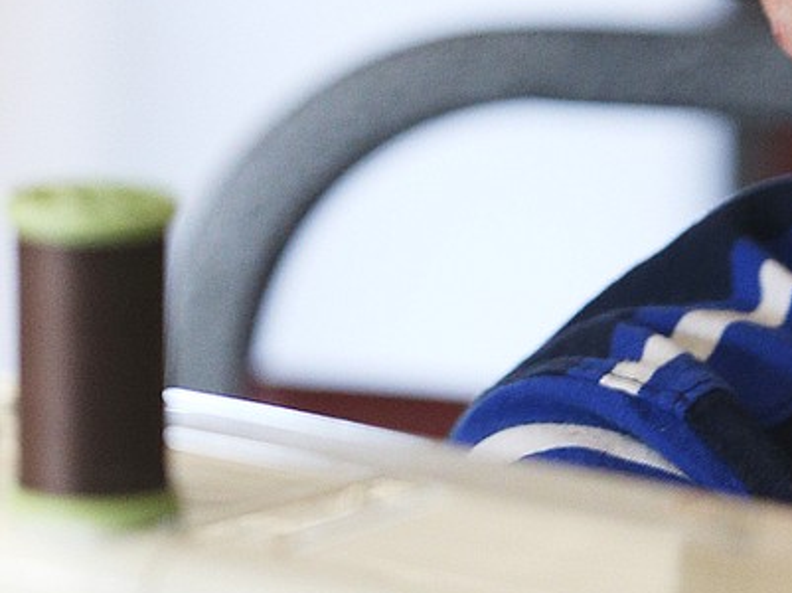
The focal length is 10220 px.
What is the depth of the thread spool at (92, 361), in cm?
150.0
